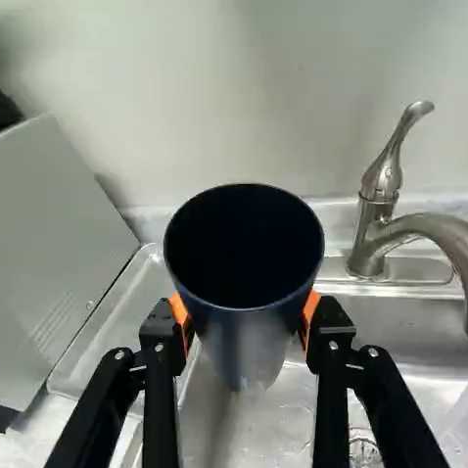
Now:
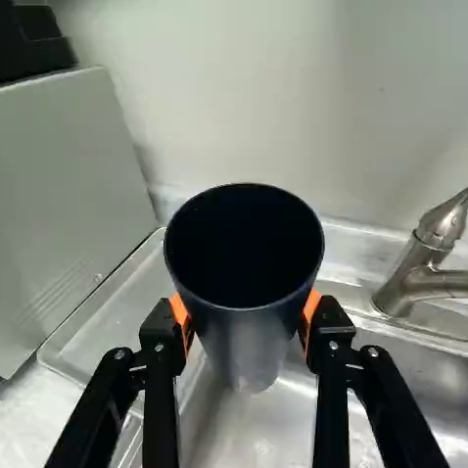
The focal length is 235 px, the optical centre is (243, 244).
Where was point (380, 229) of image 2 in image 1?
[341, 198]
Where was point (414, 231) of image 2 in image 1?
[360, 192]
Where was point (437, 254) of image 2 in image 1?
[383, 207]
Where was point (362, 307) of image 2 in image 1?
[340, 275]
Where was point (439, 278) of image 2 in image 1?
[387, 229]
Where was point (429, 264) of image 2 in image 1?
[381, 219]
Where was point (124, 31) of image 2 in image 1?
[61, 76]
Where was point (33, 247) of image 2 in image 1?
[19, 288]
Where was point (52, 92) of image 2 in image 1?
[3, 147]
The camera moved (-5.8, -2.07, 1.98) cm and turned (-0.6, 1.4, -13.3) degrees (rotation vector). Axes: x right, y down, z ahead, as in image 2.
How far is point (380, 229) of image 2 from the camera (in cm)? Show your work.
Match in image 1: (341, 198)
Lens distortion: small
With the camera's turn undone = (341, 198) rotated by (0.6, -1.4, 13.3) degrees = (343, 219)
Shift in x = 343 - 380 = -37 px
Pixels from centre = 343 - 243 = 100 px
Depth = (focal length * move right - pixels from centre * move ahead) / shift = (235 * (-5.8) - 100 * 1.98) / (-37) = (-1363 - 198) / (-37) = -1561 / (-37) = 42.2 cm
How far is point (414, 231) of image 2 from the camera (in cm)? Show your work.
Match in image 1: (360, 192)
Lens distortion: small
With the camera's turn undone = (360, 192) rotated by (0.6, -1.4, 13.3) degrees = (362, 217)
Shift in x = 362 - 414 = -52 px
Pixels from centre = 362 - 243 = 119 px
Depth = (focal length * move right - pixels from centre * move ahead) / shift = (235 * (-5.8) - 119 * 1.98) / (-52) = (-1363 - 235.62) / (-52) = -1598.62 / (-52) = 30.7 cm
